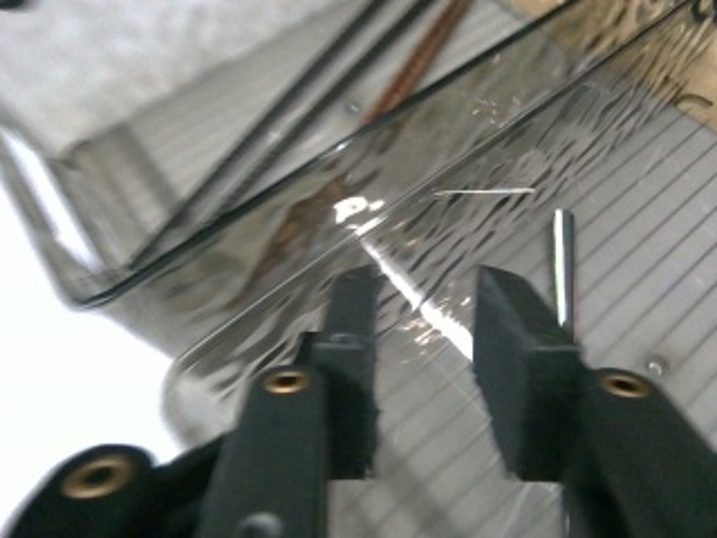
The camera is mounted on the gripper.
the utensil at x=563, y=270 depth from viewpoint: 19 cm.
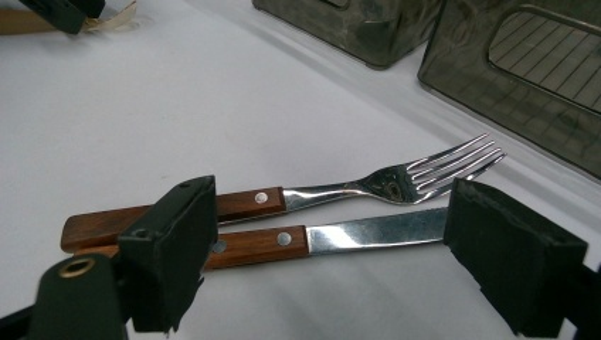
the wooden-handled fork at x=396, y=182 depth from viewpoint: 15 cm.
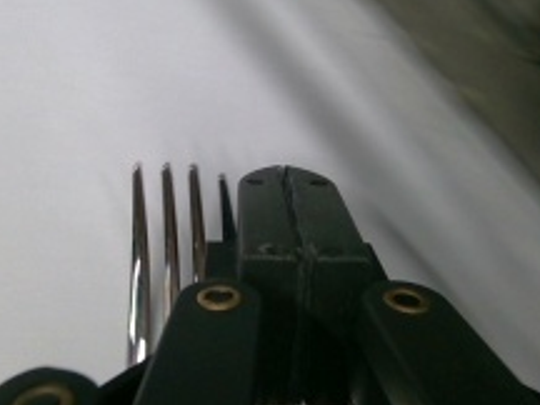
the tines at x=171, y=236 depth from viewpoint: 12 cm.
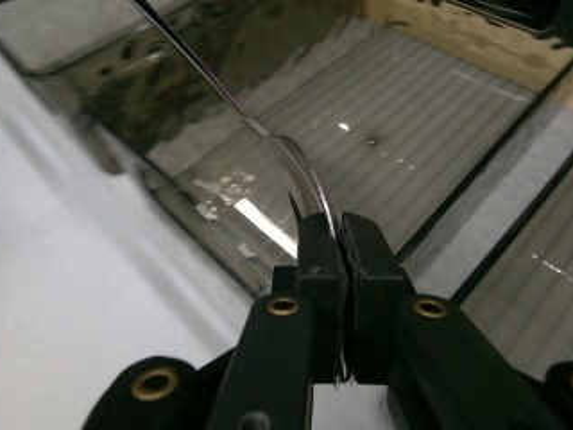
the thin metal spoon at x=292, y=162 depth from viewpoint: 12 cm.
